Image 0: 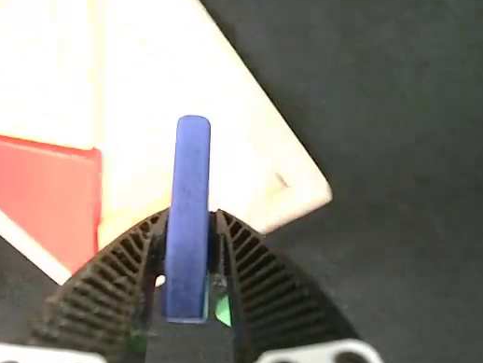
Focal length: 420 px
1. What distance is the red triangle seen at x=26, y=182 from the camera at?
6.0 in.
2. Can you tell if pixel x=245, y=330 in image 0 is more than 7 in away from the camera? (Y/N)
N
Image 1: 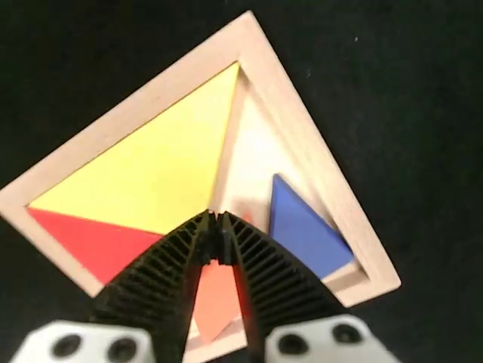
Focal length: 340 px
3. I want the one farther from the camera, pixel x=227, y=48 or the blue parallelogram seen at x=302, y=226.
The blue parallelogram seen at x=302, y=226 is the farther one.
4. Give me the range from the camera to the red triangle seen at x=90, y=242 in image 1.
Depth: 5.6 in.
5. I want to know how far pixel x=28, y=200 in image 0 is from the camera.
Approximately 6.2 in.
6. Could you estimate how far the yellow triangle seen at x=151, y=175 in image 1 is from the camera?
Maybe 5.0 in.
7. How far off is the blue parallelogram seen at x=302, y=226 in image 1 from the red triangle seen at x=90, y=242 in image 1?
Just about 3.4 in.
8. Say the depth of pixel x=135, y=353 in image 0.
3.4 in from the camera.
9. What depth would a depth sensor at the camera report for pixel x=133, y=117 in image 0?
5.7 in, roughly.
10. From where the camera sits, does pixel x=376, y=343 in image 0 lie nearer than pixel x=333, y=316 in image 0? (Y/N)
N
